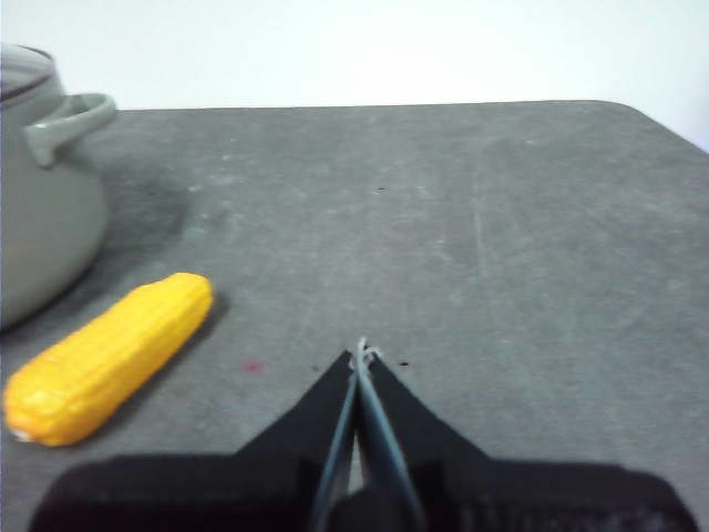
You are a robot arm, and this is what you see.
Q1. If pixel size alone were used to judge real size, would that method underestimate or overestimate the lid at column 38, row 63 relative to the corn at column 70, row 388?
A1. underestimate

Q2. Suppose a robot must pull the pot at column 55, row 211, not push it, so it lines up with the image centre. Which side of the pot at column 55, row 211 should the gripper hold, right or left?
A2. right

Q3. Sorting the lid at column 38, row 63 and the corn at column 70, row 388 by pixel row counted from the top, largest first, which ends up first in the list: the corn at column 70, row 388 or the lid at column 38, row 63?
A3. the corn

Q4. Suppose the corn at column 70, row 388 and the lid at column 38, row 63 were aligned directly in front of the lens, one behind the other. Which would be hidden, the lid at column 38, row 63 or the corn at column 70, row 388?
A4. the lid

